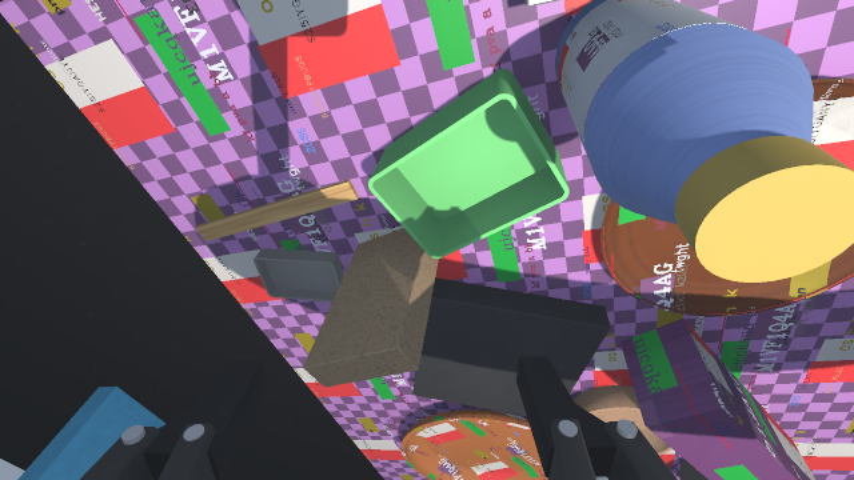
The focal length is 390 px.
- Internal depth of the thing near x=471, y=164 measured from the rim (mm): 38
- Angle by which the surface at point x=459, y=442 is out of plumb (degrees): 90
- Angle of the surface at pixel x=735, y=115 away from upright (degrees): 27
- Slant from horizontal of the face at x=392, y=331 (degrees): 90
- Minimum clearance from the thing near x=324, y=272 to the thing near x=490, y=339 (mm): 68
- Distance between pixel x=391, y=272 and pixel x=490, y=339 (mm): 116
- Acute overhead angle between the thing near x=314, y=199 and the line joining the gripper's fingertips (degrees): 22
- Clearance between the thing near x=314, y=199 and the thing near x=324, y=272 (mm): 22
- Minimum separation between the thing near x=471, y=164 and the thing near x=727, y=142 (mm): 17
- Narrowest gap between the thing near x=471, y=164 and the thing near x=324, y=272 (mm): 89
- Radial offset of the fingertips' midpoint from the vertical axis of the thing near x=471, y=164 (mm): 17
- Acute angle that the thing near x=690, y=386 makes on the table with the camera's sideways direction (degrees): 44
